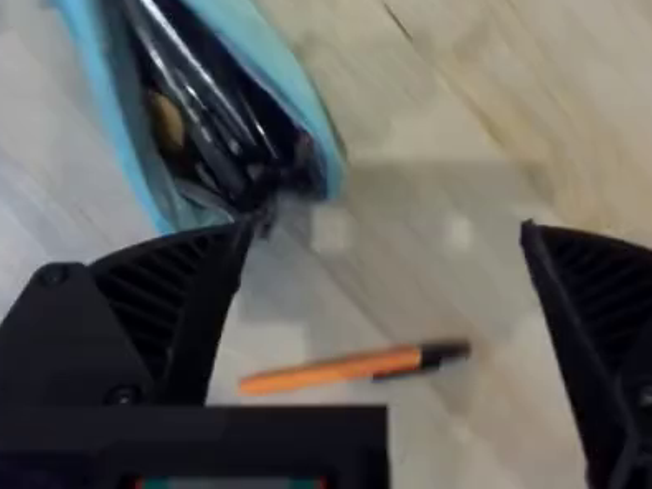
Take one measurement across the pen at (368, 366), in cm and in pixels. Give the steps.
Actual span ≈ 14.6 cm
Edges: (239, 388), (469, 349)
Apparent span = √((469 - 239)² + (388 - 349)²) = 233 px
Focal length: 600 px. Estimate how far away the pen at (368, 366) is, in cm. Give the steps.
Distance from the camera = focal length × actual span / apparent span = 600 × 14.6 / 233 = 37.6 cm
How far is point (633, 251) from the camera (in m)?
0.157
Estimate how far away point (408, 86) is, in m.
0.378
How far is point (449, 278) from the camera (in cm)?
38.7
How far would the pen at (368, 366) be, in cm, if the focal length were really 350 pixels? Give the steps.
Distance from the camera = focal length × actual span / apparent span = 350 × 14.6 / 233 = 21.9 cm
